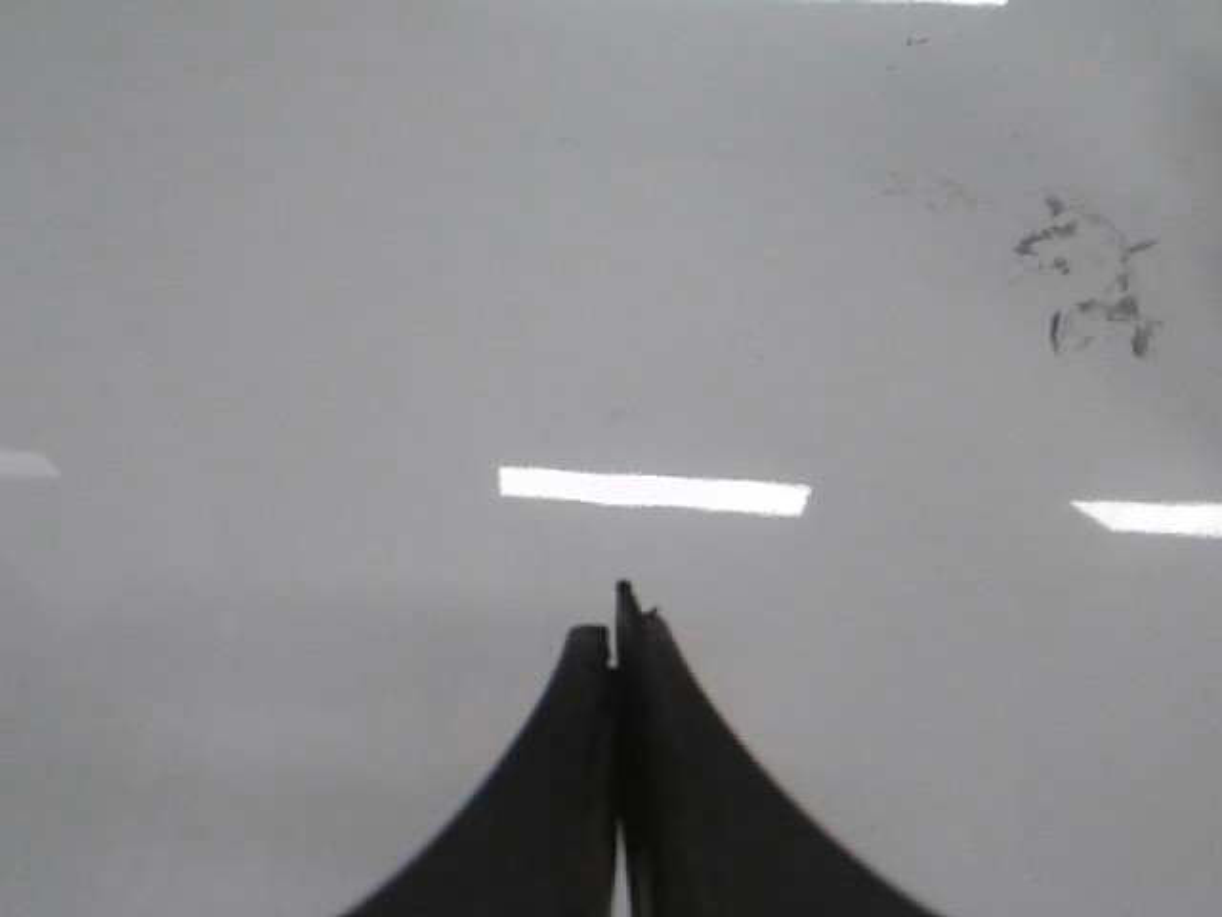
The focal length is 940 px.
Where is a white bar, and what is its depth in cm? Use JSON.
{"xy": [760, 497], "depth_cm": 33.5}
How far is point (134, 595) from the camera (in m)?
0.33
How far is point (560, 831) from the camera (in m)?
0.07
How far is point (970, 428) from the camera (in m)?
0.34
